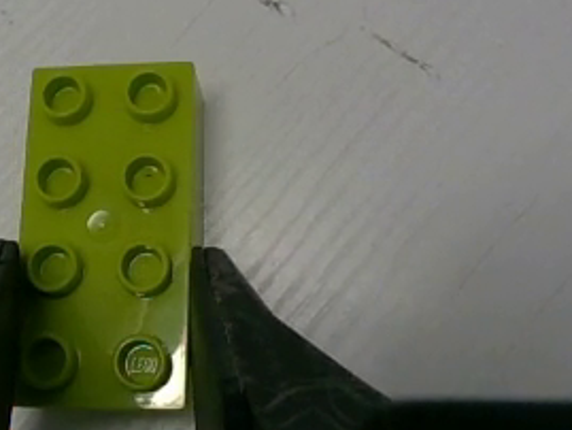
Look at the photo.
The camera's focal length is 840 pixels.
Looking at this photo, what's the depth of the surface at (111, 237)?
146 mm

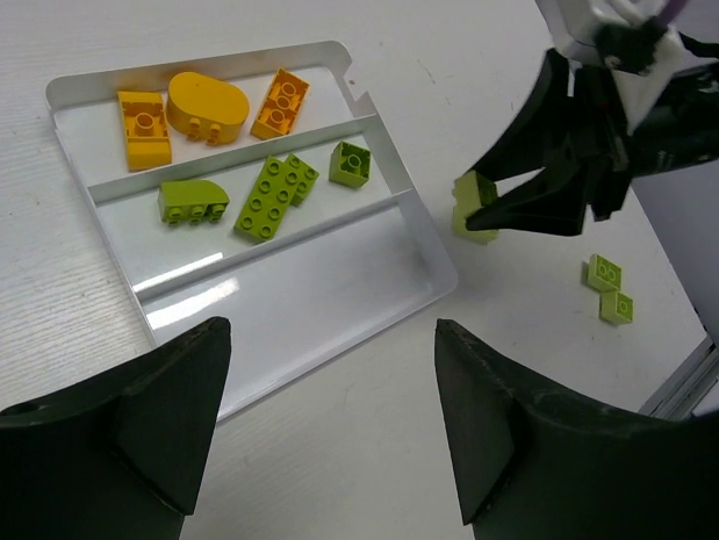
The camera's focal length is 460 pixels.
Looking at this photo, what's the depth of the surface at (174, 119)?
362 mm

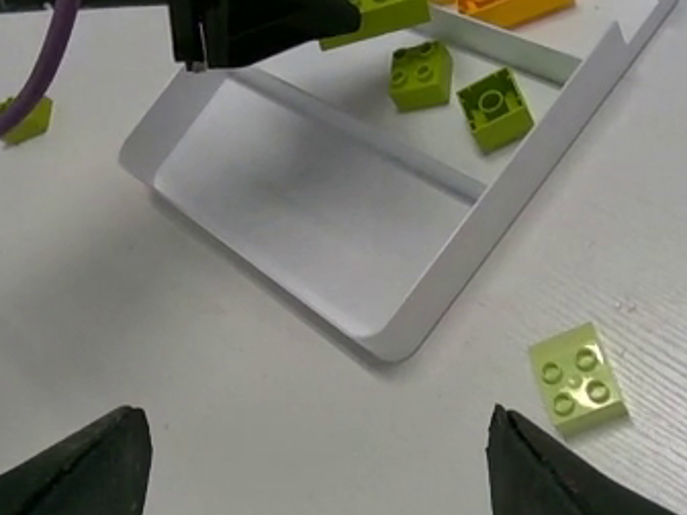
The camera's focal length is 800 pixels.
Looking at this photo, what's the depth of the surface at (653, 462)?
339 mm

